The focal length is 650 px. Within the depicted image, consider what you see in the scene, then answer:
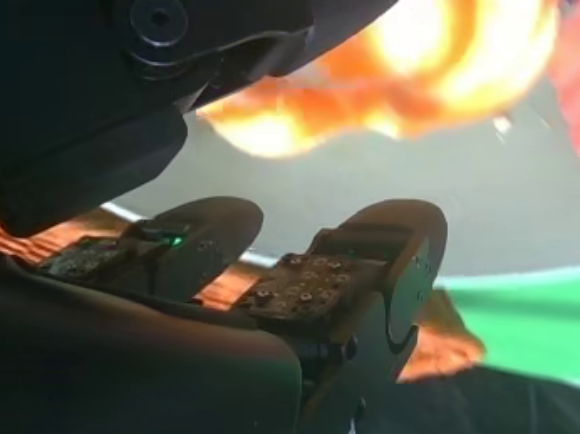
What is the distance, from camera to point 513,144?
8.36 inches

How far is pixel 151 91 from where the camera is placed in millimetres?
79

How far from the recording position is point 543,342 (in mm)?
561

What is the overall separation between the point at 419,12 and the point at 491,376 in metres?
0.959

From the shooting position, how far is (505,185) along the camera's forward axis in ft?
0.697

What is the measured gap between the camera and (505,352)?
60.4 centimetres

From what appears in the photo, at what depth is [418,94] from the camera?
0.149 metres

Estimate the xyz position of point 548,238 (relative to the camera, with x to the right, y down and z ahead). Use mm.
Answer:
(81, 7, 201)

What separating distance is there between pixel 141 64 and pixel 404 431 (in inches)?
36.75

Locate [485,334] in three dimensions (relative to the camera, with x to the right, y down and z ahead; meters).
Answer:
(0.170, 0.102, 0.565)

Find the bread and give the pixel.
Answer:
(438, 29)

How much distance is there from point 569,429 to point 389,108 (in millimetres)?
1014

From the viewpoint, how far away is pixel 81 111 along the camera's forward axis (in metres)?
0.074

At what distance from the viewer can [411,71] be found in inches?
5.63
